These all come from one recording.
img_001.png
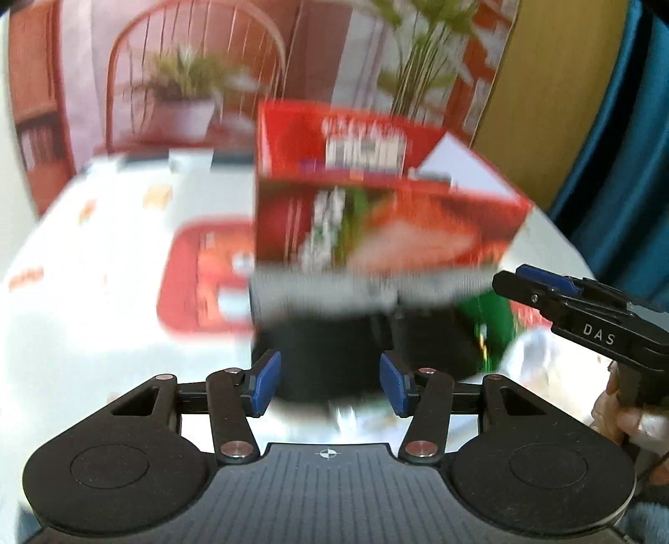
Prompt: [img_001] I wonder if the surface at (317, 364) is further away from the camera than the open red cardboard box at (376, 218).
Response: no

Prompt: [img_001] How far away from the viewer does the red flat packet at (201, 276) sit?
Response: 304 mm

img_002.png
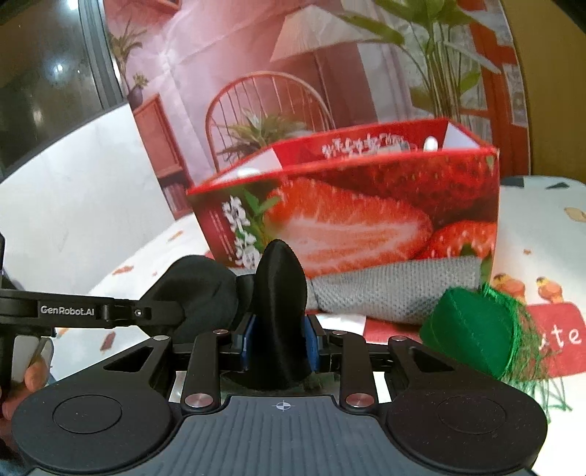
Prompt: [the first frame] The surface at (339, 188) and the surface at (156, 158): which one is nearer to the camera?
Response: the surface at (339, 188)

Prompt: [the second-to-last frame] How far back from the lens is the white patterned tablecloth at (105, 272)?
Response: 280 mm

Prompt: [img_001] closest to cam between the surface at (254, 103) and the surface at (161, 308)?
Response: the surface at (161, 308)

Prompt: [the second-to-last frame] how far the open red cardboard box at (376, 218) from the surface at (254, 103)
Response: 488 mm

